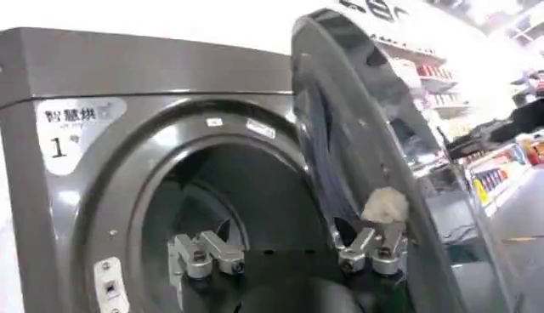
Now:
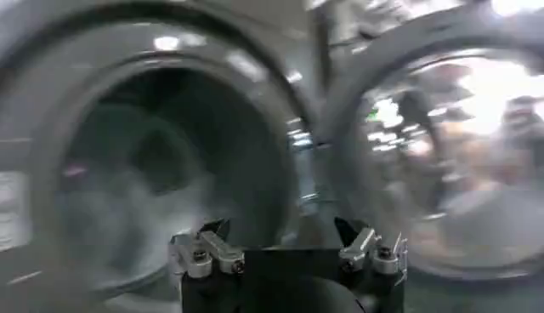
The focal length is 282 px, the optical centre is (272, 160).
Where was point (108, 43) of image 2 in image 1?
[156, 144]
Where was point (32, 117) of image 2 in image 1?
[117, 214]
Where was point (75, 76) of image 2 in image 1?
[139, 175]
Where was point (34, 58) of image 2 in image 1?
[112, 170]
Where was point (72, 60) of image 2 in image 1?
[135, 164]
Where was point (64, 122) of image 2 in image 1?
[138, 212]
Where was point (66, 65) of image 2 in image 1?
[132, 169]
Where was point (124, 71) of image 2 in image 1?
[171, 161]
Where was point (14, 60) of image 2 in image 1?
[101, 176]
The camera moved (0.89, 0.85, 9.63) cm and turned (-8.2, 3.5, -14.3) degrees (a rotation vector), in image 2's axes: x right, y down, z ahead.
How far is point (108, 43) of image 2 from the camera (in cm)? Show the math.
Same point in image 1: (156, 144)
Lens distortion: small
Corrected for the turn = (156, 144) rotated by (8.2, -3.5, 14.3) degrees = (145, 70)
Parallax in x = 145 - 108 = 37 px
Pixels from centre = 145 - 272 = -127 px
Depth = (focal length * move right - pixels from centre * move ahead) / parallax = (282 * 0.89 - (-127) * 9.63) / 37 = (250.98 - (-1223.01)) / 37 = 1473.99 / 37 = 39.8 cm
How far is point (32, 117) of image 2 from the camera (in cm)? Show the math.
Same point in image 1: (117, 214)
Lens distortion: small
Corrected for the turn = (117, 214) rotated by (8.2, -3.5, 14.3) degrees = (91, 132)
Parallax in x = 91 - 32 = 59 px
Pixels from centre = 91 - 272 = -181 px
Depth = (focal length * move right - pixels from centre * move ahead) / parallax = (282 * 0.89 - (-181) * 9.63) / 59 = (250.98 - (-1743.03)) / 59 = 1994.01 / 59 = 33.8 cm
